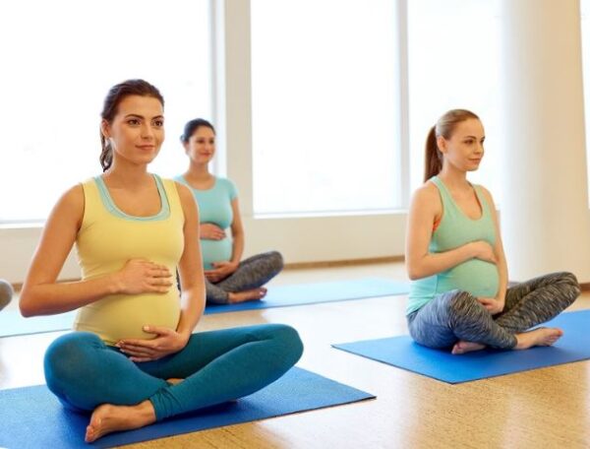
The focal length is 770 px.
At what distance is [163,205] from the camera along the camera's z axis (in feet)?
6.89

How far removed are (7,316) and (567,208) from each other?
10.0 feet

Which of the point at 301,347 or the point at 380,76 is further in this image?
the point at 380,76

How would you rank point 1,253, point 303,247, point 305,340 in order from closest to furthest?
point 305,340 < point 1,253 < point 303,247

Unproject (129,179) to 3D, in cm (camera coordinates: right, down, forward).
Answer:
(-45, -12, 209)

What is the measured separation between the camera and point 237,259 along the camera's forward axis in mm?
4402

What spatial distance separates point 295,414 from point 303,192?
4676 millimetres

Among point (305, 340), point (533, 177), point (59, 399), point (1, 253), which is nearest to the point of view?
point (59, 399)

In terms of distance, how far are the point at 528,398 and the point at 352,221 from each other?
4564mm

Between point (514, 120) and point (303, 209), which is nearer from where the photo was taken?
point (514, 120)

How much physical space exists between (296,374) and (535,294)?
1.02 metres

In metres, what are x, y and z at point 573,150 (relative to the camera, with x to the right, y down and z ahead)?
(1.53, -0.41, 4.24)

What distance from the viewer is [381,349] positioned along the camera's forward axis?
9.52ft

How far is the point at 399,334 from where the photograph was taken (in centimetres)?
326

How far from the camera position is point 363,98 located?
713 cm

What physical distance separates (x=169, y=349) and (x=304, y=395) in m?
0.44

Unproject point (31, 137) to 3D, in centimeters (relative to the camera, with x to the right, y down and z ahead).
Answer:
(-188, -62, 552)

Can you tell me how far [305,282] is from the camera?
529 cm

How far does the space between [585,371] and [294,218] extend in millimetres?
4007

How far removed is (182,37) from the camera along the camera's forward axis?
610 centimetres

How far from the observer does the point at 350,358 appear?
277 cm

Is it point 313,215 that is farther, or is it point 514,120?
point 313,215

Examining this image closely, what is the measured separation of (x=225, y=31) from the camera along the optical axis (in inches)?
237
